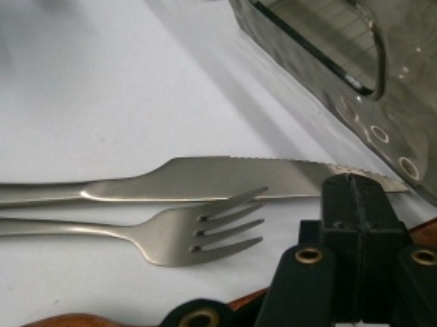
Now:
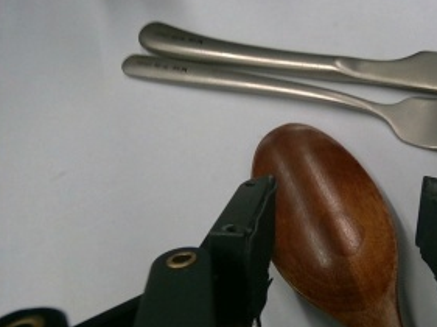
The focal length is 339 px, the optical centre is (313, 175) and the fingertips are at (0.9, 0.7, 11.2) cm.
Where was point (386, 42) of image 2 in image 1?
[147, 152]
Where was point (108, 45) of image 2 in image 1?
out of view
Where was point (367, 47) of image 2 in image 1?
[128, 161]
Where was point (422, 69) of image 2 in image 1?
[169, 179]
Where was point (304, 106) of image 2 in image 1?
[58, 242]
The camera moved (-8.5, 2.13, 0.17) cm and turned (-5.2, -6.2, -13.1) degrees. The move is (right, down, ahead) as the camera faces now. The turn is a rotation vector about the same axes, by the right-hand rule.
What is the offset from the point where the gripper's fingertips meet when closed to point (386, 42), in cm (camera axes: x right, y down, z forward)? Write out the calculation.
Same point in image 1: (147, 152)
Lens distortion: small
Corrected for the turn = (147, 152) rotated by (5.2, 6.2, 13.1) degrees = (201, 91)
Disparity in x = 201 - 386 = -185 px
Pixels from centre = 201 - 313 = -112 px
Depth = (focal length · move right - pixels from centre · move ahead) / disparity = (339 · (-8.5) - (-112) · 0.17) / (-185) = (-2881.5 - (-19.04)) / (-185) = -2862.46 / (-185) = 15.5 cm
Right of the camera = (x - centre x) · depth / focal length = (386 - 313) · 15.5 / 339 = 3.3 cm
Down from the camera = (y - centre y) · depth / focal length = (42 - 175) · 15.5 / 339 = -6.1 cm
Offset = (right, down, depth) - fingertips = (3.3, -6.1, 15.5) - (0.9, 0.7, 11.2) = (2.4, -6.8, 4.3) cm
Between the fingers? no
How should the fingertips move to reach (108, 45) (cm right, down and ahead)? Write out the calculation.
Same point in image 1: out of view, so can't triangulate
Depth ≈ 17.9 cm
Right of the camera ≈ -11.0 cm
Down from the camera ≈ -6.9 cm
Offset = (right, down, depth) - fingertips = (-11.0, -6.9, 17.9) - (0.9, 0.7, 11.2) = (-11.9, -7.6, 6.7) cm
Between the fingers? no
